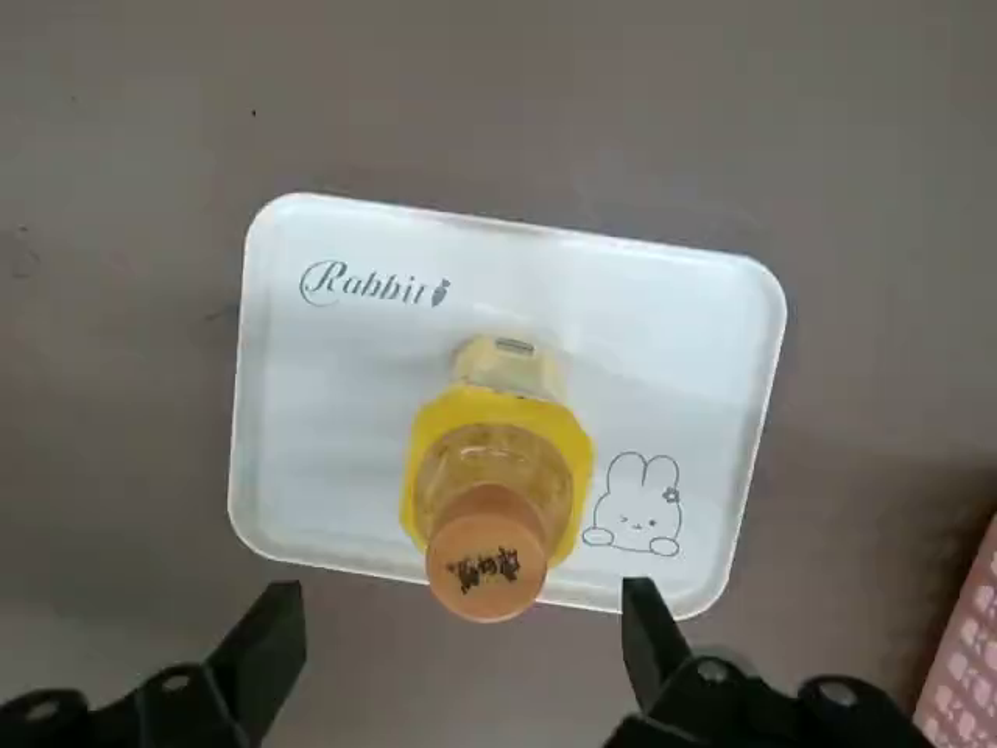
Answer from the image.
Would moving the gripper 3 centimeters in its pointing direction leave it still before the yellow bottle?
=> No
Could you work out how far sideways the hand has to go to line up with the yellow bottle?
=> 0.9 centimeters to the right
in gripper frame, up/down to the yellow bottle?
=> 3.1 centimeters up
